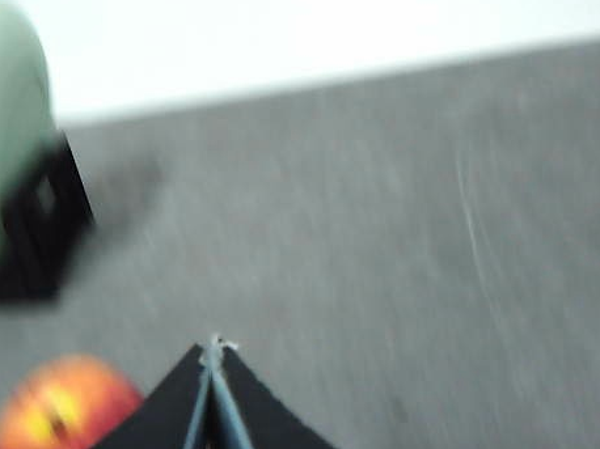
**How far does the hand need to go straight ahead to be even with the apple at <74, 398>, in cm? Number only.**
9.8

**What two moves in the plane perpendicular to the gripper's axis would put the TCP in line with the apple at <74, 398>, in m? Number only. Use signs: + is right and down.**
-0.061, 0.082

